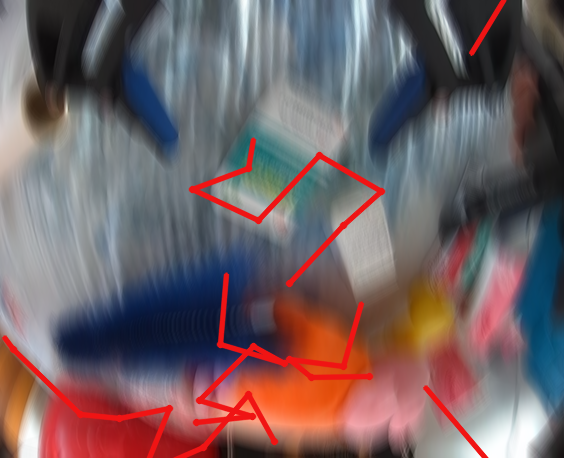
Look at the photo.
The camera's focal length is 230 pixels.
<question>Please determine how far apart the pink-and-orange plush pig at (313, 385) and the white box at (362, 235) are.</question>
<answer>approx 3.4 in</answer>
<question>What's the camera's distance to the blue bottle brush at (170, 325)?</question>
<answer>The camera is 4.8 in from the blue bottle brush at (170, 325).</answer>
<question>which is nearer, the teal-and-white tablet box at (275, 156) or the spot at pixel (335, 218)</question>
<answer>The nearer one is the teal-and-white tablet box at (275, 156).</answer>
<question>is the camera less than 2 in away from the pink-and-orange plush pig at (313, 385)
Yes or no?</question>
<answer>No</answer>
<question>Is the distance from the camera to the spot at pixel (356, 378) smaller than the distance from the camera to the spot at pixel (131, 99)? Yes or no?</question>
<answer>No</answer>
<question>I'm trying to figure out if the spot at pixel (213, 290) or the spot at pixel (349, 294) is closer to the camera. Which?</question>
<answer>Looks like the spot at pixel (213, 290).</answer>
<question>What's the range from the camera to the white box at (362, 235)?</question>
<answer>Somewhere near 4.6 in.</answer>
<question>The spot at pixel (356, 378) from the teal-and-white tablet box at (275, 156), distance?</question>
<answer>5.3 in or so.</answer>
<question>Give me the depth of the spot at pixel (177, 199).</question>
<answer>4.9 in from the camera.</answer>
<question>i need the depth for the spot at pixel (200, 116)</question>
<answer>About 4.2 in.</answer>
